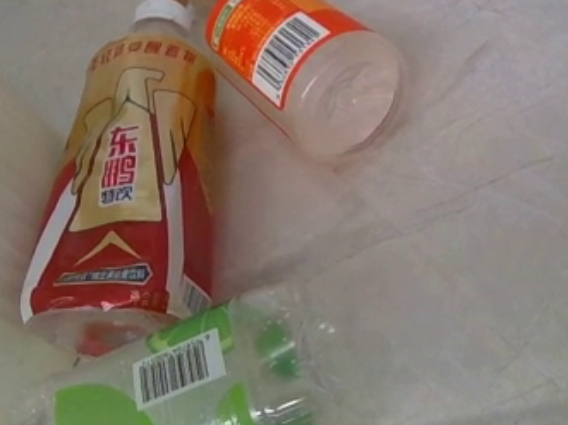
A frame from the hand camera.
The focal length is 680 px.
The point at (405, 105) sits 31.2cm from the camera.
In camera coordinates, the point at (383, 141) has a depth of 30.9cm.
The segment joining the point at (405, 105) and the point at (428, 16) has a length of 5.4cm.
The point at (93, 120) lies at a distance from the point at (383, 141) of about 13.2cm.
